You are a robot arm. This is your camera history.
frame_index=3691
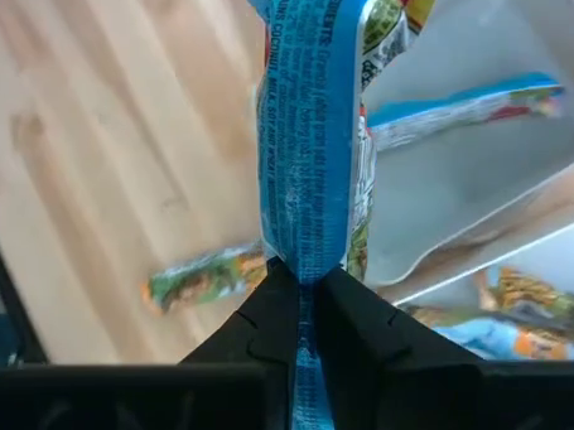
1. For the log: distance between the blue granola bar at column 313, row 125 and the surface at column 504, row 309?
24.2 centimeters.
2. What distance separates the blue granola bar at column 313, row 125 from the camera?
8.5 centimeters.
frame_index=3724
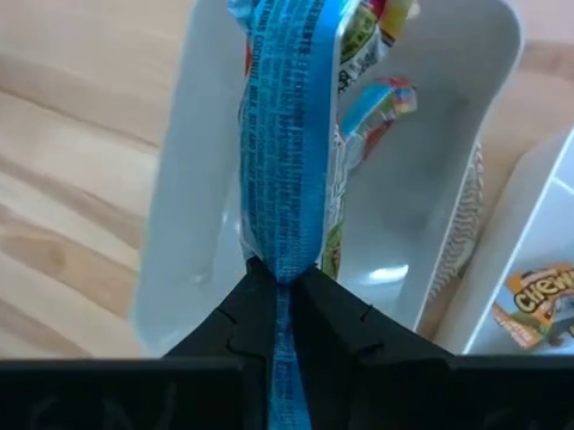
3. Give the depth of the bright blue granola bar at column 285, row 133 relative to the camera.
8.4 centimeters.
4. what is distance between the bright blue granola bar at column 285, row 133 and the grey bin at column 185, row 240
15.6 centimeters.
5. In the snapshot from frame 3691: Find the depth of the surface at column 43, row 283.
36.4 centimeters.
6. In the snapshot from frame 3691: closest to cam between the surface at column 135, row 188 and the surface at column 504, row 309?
The surface at column 504, row 309.
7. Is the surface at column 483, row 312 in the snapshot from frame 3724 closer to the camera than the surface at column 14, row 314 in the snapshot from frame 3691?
Yes.
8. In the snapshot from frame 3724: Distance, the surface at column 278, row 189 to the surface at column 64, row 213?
29.3 centimeters.
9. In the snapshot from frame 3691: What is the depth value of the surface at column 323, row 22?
8.2 centimeters.
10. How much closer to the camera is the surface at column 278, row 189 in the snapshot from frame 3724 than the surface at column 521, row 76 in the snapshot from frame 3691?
19.1 centimeters.
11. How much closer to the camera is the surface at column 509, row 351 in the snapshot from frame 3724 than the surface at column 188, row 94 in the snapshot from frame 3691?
12.2 centimeters.
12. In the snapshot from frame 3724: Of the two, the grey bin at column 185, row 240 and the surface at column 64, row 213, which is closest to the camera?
The grey bin at column 185, row 240.
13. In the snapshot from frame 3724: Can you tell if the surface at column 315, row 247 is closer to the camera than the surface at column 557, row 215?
Yes.
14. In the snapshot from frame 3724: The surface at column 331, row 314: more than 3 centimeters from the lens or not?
Yes.
